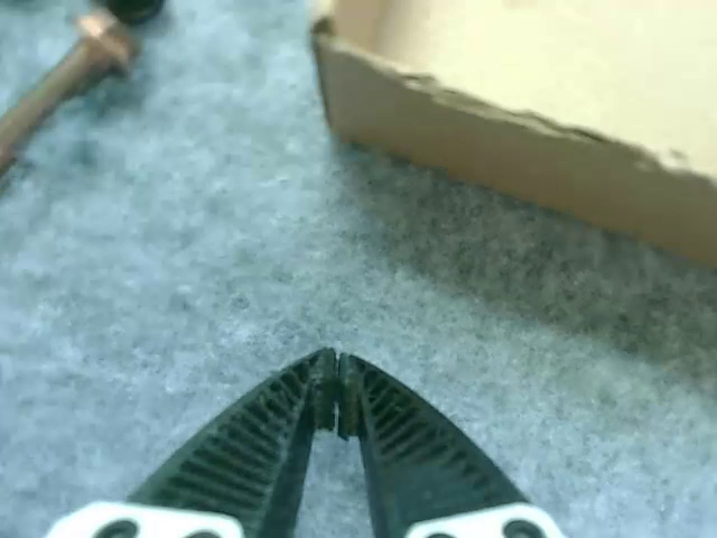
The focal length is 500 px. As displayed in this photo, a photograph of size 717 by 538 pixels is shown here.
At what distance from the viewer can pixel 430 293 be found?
137 mm

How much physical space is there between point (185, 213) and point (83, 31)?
0.051 metres

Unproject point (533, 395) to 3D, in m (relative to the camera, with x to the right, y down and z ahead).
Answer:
(0.043, 0.033, 0.135)

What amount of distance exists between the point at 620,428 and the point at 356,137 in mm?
105

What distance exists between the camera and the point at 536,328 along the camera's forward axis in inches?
5.42

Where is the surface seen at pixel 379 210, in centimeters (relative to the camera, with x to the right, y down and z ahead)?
(0.2, -1.6, 13.9)

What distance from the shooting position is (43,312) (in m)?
0.131

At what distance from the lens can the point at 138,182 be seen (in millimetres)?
137

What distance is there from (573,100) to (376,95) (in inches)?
2.77

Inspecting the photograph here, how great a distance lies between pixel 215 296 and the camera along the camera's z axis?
0.135m

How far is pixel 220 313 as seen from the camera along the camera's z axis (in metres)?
0.134

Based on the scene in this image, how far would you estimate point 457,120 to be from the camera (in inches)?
4.00

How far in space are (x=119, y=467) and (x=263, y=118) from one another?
99mm

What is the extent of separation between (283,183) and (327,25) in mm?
54

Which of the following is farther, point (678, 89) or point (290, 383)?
point (678, 89)

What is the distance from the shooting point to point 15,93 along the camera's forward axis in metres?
0.139

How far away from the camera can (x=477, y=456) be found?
0.300ft

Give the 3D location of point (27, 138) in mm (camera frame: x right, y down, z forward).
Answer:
(-90, -34, 132)

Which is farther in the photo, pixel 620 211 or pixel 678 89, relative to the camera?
pixel 678 89

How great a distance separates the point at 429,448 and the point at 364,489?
4.5 centimetres
